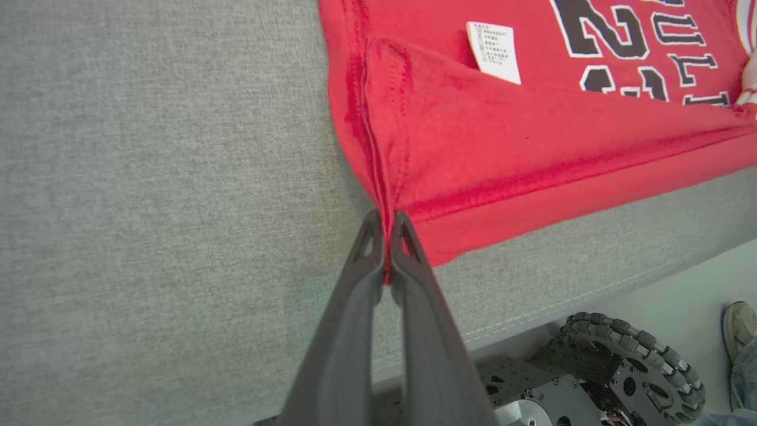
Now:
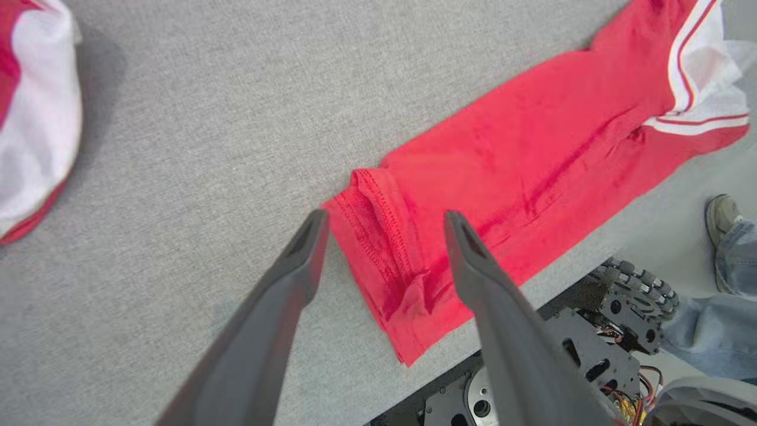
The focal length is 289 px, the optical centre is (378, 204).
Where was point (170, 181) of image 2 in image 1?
out of view
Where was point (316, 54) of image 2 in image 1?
out of view
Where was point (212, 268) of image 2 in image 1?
[114, 29]
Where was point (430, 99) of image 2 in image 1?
out of view
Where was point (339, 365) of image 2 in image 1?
[249, 262]
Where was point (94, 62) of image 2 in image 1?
out of view
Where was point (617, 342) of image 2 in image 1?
out of view
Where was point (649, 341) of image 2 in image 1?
out of view
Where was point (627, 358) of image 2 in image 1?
out of view
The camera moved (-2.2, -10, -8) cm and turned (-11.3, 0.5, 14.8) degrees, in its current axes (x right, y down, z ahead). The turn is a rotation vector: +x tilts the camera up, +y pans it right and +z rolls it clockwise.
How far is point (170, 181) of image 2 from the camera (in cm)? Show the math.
Match in image 1: out of view, so can't triangulate
Depth by eye ≈ 17.0 cm
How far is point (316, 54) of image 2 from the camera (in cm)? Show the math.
Match in image 1: out of view, so can't triangulate
Depth by eye ≈ 19.1 cm
